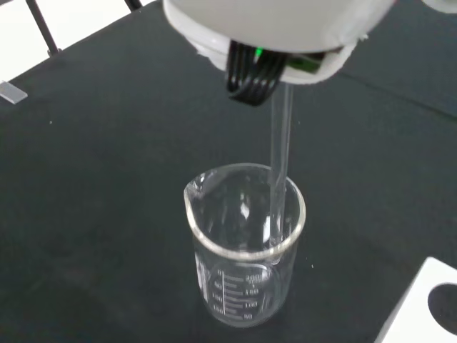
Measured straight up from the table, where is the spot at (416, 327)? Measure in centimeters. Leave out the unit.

8.4

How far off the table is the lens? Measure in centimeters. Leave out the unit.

29.2

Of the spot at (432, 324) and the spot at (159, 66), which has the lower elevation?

spot at (159, 66)

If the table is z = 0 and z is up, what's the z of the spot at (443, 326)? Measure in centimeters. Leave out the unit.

8.4

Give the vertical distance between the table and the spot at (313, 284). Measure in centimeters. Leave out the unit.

0.0

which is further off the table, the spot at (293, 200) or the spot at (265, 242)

spot at (293, 200)

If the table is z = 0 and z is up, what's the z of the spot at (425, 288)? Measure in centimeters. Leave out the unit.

8.4

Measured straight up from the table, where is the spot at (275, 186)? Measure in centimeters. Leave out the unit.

8.7

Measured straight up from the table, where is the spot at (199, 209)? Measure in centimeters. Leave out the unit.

8.3

